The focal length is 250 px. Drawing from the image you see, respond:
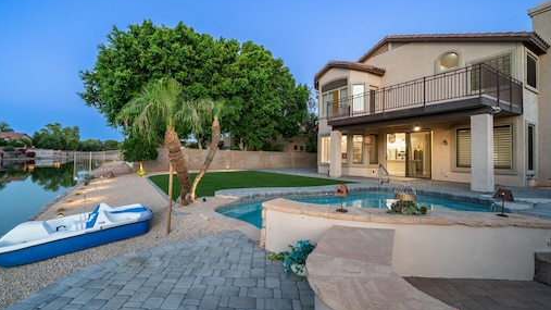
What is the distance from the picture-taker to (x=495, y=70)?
979cm

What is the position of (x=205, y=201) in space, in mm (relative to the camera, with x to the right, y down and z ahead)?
(-2319, 1512, 8209)

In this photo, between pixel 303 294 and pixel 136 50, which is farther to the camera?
pixel 136 50

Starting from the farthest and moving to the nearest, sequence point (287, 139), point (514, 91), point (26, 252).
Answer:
point (287, 139)
point (514, 91)
point (26, 252)

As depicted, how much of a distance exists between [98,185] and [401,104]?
55.5 feet

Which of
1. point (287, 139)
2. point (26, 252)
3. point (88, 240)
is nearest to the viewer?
point (26, 252)

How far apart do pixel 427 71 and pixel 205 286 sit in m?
14.3

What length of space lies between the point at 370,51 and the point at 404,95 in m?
3.87

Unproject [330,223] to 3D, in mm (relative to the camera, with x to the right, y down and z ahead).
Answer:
(800, 1010, 3901)

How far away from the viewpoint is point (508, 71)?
11.0 m

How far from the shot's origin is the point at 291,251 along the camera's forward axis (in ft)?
12.3

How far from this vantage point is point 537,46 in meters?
10.8

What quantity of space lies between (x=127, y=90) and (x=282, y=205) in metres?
15.5

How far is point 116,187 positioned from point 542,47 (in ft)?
64.1

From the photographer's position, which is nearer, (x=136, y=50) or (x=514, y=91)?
(x=514, y=91)

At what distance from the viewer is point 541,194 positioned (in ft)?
29.3

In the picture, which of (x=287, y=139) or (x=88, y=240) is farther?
(x=287, y=139)

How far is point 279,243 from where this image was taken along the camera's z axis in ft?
13.8

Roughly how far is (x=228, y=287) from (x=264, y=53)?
20994 mm

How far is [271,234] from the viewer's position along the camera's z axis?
4.32 m

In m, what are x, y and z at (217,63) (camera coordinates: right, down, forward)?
(-4.44, -6.92, 18.65)

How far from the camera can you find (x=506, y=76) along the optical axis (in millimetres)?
10452

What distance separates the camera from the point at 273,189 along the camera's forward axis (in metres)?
10.0
